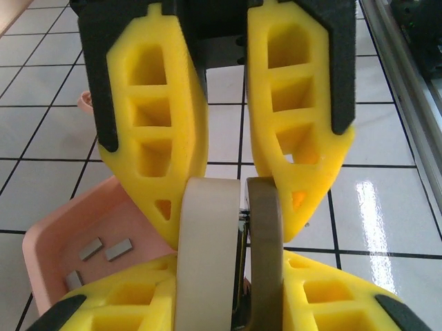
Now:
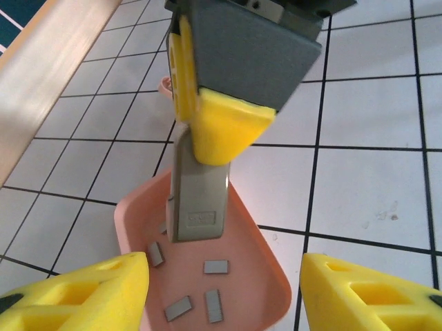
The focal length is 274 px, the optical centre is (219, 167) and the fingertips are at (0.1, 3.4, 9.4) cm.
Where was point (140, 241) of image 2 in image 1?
[56, 271]
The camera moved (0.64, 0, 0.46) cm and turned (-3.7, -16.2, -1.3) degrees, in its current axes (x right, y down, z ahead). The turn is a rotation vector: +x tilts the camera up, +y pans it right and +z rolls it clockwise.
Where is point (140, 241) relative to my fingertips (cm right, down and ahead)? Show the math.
Match in image 1: (56, 271)
Lens distortion: small
Without the rotation = (56, 271) rotated by (3.7, 16.2, 1.3) degrees = (148, 238)
Shift in x = 148 − 140 = 8 px, too small to triangulate
Depth ≈ 30.8 cm
Right of the camera = (x − centre x) × depth / focal length = (140 − 219) × 30.8 / 274 = -8.9 cm
Down from the camera = (y − centre y) × depth / focal length = (241 − 167) × 30.8 / 274 = 8.3 cm
Offset = (right, down, depth) − fingertips = (-8.9, 8.3, 30.8) − (0.1, 3.4, 9.4) = (-9.0, 4.9, 21.4) cm
Between the fingers? no
